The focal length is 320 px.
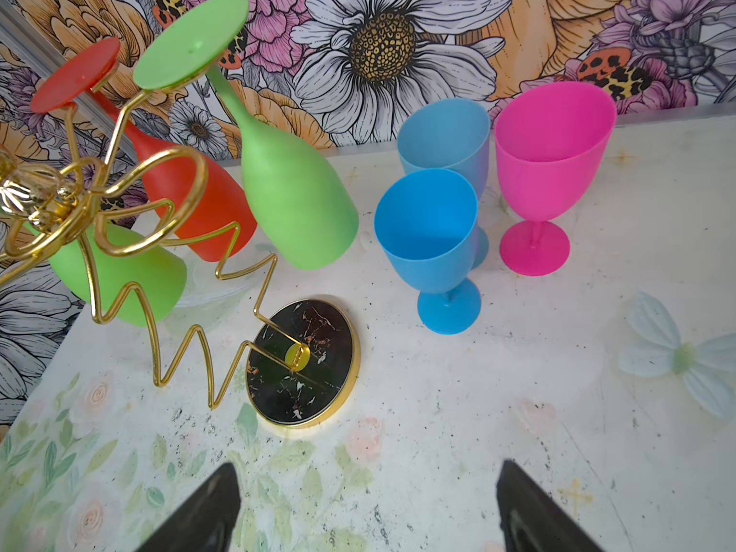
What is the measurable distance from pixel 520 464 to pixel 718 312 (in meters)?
0.228

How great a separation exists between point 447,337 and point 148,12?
0.644 m

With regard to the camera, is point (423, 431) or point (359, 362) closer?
point (423, 431)

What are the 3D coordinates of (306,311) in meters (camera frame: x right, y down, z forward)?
(-0.082, 0.046, 0.432)

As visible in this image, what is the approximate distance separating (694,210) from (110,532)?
2.550 feet

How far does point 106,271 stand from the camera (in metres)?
0.294

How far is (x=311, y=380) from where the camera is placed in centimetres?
38.2

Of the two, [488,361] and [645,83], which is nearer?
[488,361]

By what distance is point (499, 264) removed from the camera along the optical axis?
0.396 meters

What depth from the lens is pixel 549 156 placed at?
0.321m

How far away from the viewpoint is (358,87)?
53.5 cm

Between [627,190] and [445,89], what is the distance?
277mm

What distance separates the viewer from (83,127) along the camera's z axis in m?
0.696

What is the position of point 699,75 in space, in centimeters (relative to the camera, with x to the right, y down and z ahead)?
(40.1, -22.6, 40.8)

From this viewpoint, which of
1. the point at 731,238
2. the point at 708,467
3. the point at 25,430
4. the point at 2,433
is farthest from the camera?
the point at 2,433

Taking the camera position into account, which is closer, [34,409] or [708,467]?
[708,467]

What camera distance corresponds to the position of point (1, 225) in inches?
22.88

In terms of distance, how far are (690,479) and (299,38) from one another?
64.6 centimetres

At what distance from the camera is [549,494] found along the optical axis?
0.906 ft

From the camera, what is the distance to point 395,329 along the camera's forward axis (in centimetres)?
39.9

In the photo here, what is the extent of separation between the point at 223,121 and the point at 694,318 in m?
0.778

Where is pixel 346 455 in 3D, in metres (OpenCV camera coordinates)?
(-0.024, 0.186, 0.348)

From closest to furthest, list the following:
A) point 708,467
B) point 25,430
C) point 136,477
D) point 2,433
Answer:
1. point 708,467
2. point 136,477
3. point 25,430
4. point 2,433
